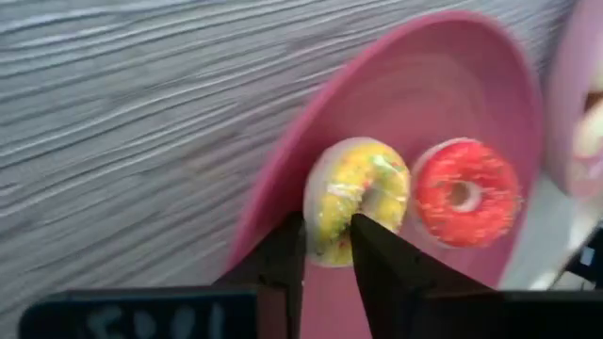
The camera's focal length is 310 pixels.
Prompt: How far up or down in the gripper frame must the TCP shift to be aligned with the tiny yellow-orange donut seen at (358, 192)? Measure in meters. Format: JSON Use signs: + is up.
Response: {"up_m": 0.013}

Prompt: teleop check: sideways distance from claw to the tiny yellow-orange donut seen at (358, 192)? Measure in meters. Format: JSON Positive means right.
Response: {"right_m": 0.008}

